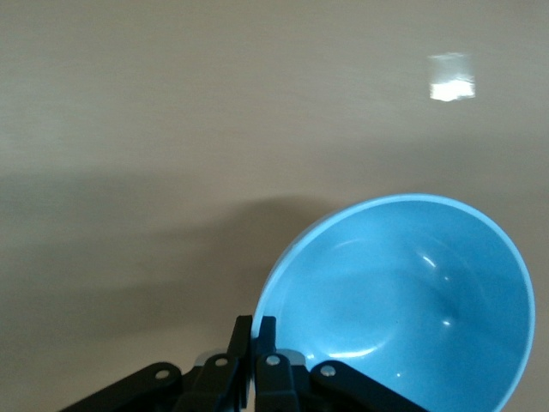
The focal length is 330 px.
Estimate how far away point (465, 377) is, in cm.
15.7
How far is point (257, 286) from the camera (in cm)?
24.3
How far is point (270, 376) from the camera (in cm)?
10.7
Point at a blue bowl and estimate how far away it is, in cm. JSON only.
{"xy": [407, 287], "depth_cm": 17.4}
